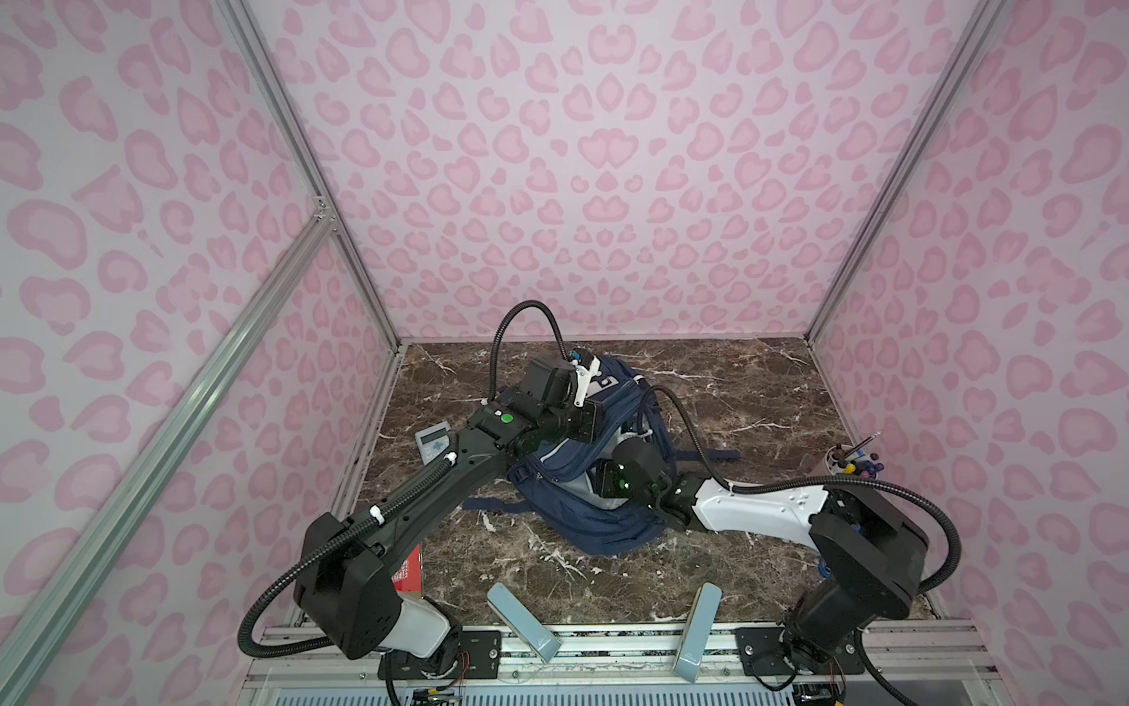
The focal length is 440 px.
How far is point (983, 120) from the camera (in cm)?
74.5
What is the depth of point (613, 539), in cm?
81.5
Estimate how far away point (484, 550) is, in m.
0.87
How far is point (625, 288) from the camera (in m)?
1.15
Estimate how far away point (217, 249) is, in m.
0.69
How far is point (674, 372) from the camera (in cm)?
115.6
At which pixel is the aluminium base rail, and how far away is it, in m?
(637, 667), 0.736 m
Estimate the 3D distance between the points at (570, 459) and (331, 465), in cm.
59.0
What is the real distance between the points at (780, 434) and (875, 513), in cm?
57.5
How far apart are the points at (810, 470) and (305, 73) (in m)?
1.25
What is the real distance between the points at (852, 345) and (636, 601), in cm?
82.3
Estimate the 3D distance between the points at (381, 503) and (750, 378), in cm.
94.9
